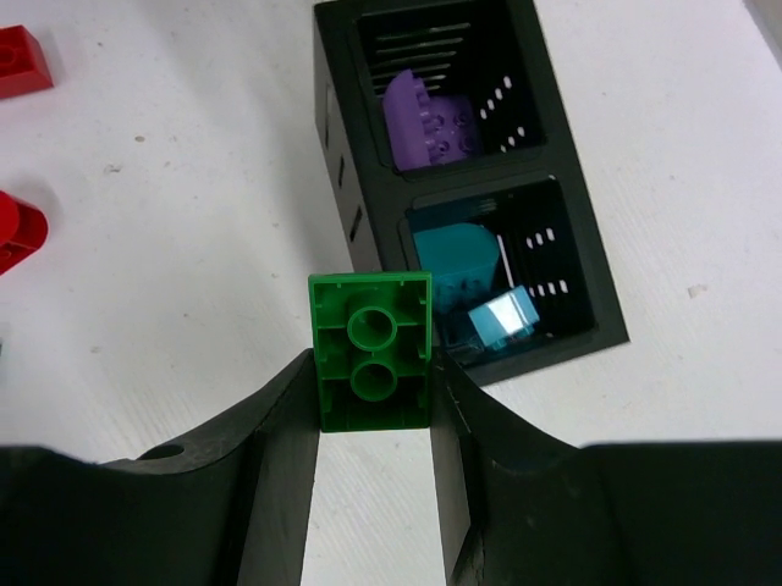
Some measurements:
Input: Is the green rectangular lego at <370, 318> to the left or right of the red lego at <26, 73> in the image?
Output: right
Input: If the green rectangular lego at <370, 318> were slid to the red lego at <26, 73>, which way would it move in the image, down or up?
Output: up
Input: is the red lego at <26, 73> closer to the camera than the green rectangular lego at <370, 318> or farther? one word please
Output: farther
